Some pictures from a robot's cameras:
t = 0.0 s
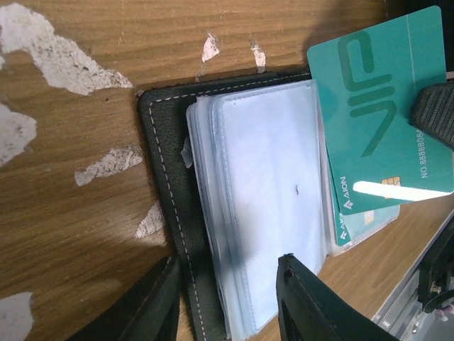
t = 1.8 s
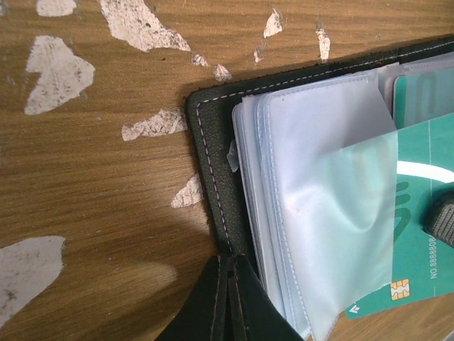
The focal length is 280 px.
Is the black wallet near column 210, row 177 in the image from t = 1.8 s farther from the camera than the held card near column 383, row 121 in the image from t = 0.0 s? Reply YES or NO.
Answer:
NO
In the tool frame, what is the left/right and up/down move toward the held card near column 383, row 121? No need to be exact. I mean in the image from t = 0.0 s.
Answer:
right: 3 inches, up: 2 inches
